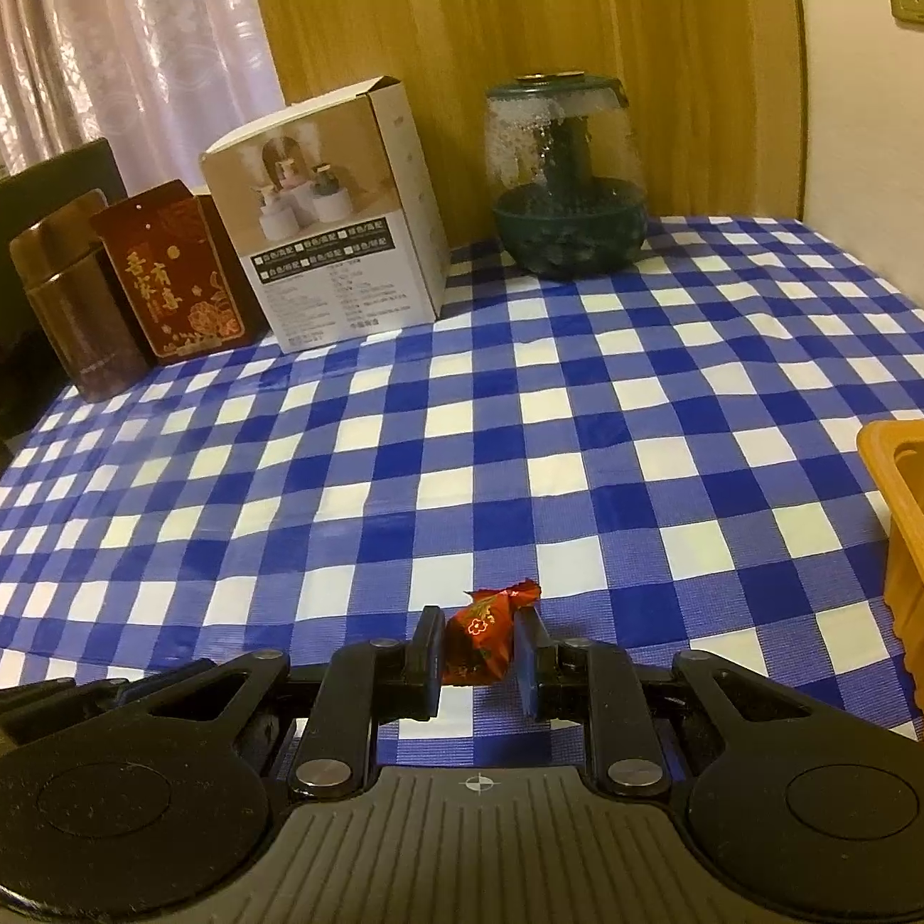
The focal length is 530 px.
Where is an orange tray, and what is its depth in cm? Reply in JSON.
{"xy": [907, 455], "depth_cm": 14.2}
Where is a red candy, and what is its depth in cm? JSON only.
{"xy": [484, 633], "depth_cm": 13.5}
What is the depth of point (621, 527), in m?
0.223
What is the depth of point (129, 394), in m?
0.414
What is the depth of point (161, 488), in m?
0.304
